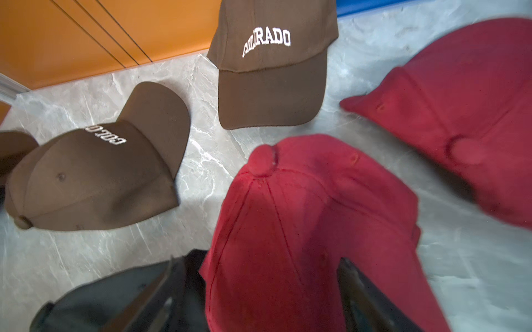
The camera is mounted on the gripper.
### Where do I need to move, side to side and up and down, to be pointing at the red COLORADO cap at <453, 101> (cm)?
Right: 11.8 cm, up: 6.8 cm.

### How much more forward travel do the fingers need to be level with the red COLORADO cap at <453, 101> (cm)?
Around 5.6 cm.

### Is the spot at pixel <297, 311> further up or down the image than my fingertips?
Down.

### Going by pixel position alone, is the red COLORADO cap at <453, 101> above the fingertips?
Yes.

